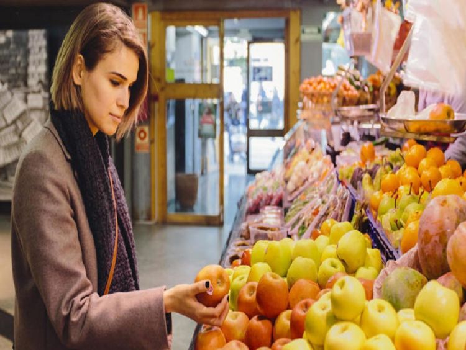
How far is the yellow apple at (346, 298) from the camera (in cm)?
140.1
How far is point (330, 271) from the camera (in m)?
1.88
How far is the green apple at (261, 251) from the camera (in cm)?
216.0
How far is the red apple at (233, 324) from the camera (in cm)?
176.4
